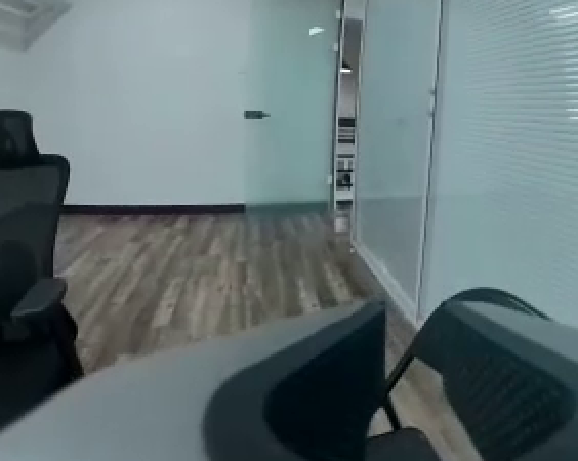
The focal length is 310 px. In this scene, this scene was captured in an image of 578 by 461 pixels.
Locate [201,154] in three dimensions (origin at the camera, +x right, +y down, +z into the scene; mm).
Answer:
(-748, -608, 2686)

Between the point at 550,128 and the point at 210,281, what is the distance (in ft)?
5.975

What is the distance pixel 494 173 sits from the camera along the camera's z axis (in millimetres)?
774

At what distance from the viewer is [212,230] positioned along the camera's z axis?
8.542ft

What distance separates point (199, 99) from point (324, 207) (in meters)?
1.438

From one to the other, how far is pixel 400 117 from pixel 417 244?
0.622 metres

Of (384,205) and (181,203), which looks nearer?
(384,205)

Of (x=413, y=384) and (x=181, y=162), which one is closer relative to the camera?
(x=413, y=384)

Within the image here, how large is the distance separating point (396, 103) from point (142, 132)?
212.5 cm

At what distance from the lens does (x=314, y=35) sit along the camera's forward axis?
2.347m

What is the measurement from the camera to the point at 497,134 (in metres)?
0.733

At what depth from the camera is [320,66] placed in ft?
8.035

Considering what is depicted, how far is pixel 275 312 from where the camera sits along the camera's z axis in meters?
1.626

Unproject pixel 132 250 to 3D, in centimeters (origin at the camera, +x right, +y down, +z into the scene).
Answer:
(-107.8, 16.1, 224.4)

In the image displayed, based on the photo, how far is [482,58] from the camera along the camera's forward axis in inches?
28.53

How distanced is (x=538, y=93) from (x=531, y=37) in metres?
0.161

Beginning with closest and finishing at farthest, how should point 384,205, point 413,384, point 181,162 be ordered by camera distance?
point 413,384 → point 384,205 → point 181,162

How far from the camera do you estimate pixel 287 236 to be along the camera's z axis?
248.6 cm

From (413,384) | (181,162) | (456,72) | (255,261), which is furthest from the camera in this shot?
(181,162)

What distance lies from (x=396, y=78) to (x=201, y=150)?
1824 mm

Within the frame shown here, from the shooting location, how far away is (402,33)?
121.9 centimetres

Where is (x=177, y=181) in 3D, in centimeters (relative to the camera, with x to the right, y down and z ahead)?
(-95.9, -38.9, 276.0)

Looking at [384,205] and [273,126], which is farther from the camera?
[273,126]
